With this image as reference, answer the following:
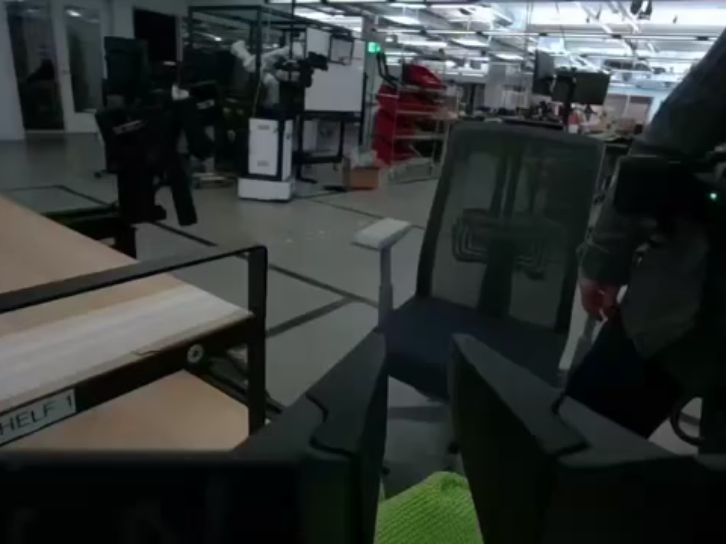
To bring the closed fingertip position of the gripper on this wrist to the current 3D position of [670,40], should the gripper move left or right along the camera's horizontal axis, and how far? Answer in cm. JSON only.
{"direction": "right", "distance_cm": 254.2}

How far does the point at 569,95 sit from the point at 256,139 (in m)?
2.875

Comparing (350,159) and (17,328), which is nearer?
(17,328)

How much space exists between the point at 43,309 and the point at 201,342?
8.1cm

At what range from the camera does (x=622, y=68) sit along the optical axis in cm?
410.1

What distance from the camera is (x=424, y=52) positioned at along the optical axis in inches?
189.63

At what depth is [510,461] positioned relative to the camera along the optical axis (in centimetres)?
7.1

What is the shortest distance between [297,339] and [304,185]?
3.421 m

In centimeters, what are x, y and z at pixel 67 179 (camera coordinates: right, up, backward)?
(-273.1, 86.1, -460.8)

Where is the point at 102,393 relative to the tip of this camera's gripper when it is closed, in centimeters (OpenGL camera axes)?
(-10.7, -2.3, -6.8)

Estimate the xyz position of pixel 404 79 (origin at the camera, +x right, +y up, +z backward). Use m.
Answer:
(0.422, 1.941, -4.925)

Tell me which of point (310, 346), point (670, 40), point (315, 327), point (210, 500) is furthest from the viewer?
point (670, 40)

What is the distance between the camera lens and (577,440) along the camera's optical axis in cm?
6.0

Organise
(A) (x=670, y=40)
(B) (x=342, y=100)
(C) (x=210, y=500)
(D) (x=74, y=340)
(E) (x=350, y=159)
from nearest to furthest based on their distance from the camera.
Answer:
(C) (x=210, y=500)
(D) (x=74, y=340)
(A) (x=670, y=40)
(B) (x=342, y=100)
(E) (x=350, y=159)

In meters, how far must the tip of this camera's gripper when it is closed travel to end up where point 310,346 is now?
2.364

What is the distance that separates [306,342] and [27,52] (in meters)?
4.827

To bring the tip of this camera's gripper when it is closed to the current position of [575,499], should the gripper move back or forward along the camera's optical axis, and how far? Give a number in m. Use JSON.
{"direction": "back", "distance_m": 0.056}

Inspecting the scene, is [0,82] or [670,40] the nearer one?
[670,40]

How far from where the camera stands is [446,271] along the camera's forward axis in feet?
3.336

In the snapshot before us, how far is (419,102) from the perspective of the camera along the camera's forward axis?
16.690ft

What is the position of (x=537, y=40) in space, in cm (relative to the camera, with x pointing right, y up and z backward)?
(154.6, 205.4, -426.8)

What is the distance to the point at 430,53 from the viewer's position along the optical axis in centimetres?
480.4

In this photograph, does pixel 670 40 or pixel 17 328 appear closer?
pixel 17 328

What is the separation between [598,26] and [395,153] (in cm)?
228.0

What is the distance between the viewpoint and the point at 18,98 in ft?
16.991

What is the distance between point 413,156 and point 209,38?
8.021ft

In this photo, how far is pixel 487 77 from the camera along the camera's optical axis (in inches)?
180.72
